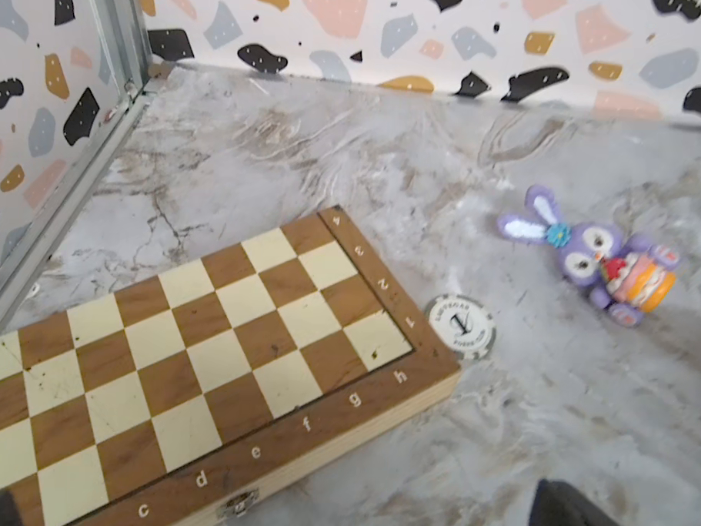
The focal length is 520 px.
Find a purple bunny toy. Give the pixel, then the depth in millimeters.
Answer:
[597, 258], 330 millimeters

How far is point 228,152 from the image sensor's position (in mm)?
405

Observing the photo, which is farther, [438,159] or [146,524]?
[438,159]

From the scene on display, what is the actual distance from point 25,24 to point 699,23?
0.513 m

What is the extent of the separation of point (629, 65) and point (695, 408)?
0.266 meters

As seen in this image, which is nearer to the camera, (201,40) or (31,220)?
(31,220)

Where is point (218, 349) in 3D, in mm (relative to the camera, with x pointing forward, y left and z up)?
(262, 69, -41)

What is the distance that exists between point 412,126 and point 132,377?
0.949ft

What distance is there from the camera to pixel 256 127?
42.4 centimetres

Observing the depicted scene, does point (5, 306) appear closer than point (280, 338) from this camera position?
No

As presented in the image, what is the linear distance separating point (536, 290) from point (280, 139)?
217mm

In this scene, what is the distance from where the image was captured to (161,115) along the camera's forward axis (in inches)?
16.90

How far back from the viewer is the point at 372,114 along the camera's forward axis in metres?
0.439

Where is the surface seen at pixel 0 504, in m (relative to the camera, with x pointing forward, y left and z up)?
(0.085, 0.061, -0.039)

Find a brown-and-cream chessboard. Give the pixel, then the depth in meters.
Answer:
[190, 372], 0.253 meters

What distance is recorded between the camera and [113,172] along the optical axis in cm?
38.6

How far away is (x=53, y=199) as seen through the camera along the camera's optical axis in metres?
0.378

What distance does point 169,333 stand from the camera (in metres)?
0.264

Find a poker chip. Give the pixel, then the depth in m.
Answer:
[458,326], 0.319 m

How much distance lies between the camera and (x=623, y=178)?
414mm
